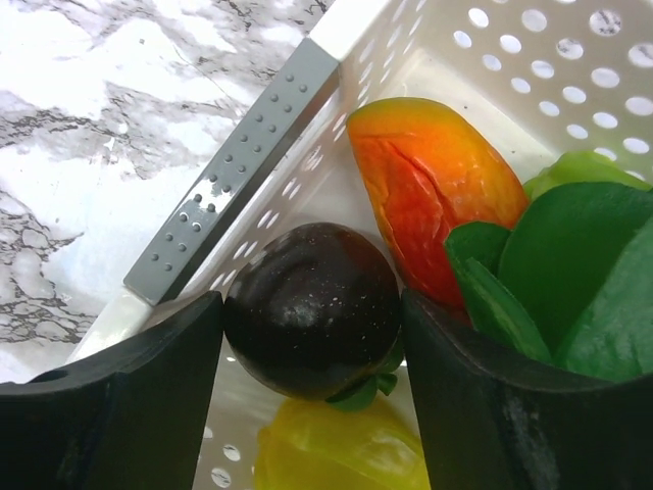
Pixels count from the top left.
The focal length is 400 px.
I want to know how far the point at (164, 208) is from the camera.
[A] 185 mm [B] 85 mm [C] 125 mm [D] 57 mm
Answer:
A
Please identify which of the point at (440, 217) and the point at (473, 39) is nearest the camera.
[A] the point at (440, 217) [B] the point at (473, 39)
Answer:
A
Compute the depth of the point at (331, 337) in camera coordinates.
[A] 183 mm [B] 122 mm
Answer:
B
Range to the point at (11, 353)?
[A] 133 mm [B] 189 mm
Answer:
B
